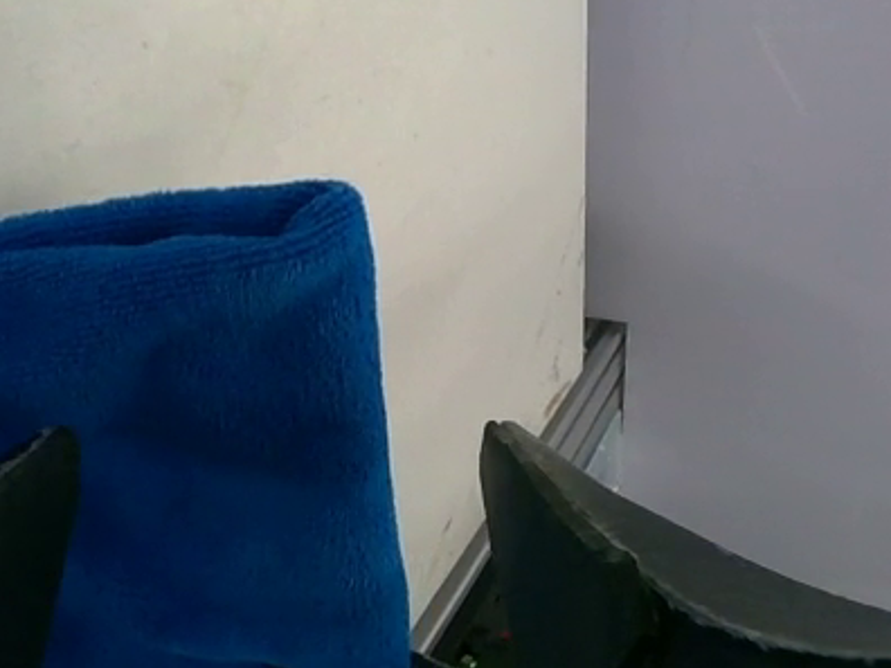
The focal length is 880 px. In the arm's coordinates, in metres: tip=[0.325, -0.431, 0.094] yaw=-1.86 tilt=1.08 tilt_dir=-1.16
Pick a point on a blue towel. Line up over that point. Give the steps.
Blue towel: pixel (192, 327)
Where the gripper would land: (212, 412)
Gap right in the image ≈ -0.006 m
Gap up in the image ≈ 0.017 m
Image right, in the arm's axes = (cos(yaw), sin(yaw)) = (cos(-1.86), sin(-1.86)) = (-0.285, -0.958)
Image up, in the arm's axes = (-sin(yaw), cos(yaw)) = (0.958, -0.285)
Move = gap right × image right + gap up × image up = -0.006 × (-0.285, -0.958) + 0.017 × (0.958, -0.285) = (0.018, 0.001) m
New position = tip + move = (0.325, -0.431) + (0.018, 0.001) = (0.343, -0.430) m
Length of the move = √(0.018² + 0.001²) = 0.018 m
Lined up to begin with (within 0.02 m)? 0.018 < 0.02, so yes
